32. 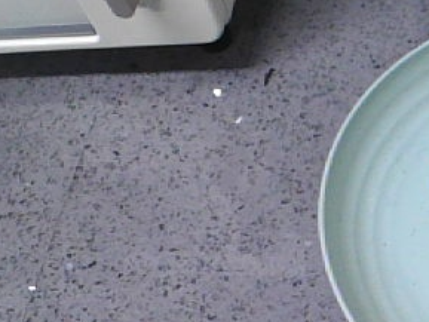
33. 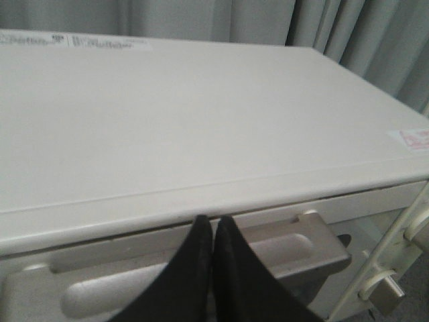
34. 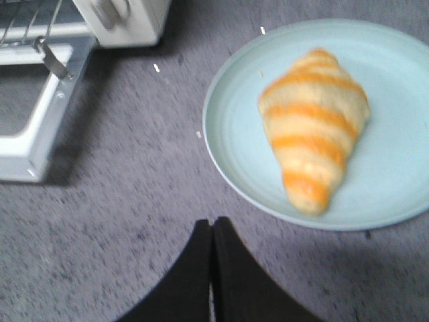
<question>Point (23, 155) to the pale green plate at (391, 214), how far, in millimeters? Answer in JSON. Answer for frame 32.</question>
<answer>{"answer_mm": 193}</answer>
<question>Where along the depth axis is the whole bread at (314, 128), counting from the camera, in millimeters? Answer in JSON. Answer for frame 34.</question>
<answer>{"answer_mm": 233}</answer>
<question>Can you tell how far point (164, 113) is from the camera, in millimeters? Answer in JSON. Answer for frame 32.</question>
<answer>{"answer_mm": 375}</answer>
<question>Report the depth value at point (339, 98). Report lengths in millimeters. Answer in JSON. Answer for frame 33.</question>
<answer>{"answer_mm": 255}</answer>
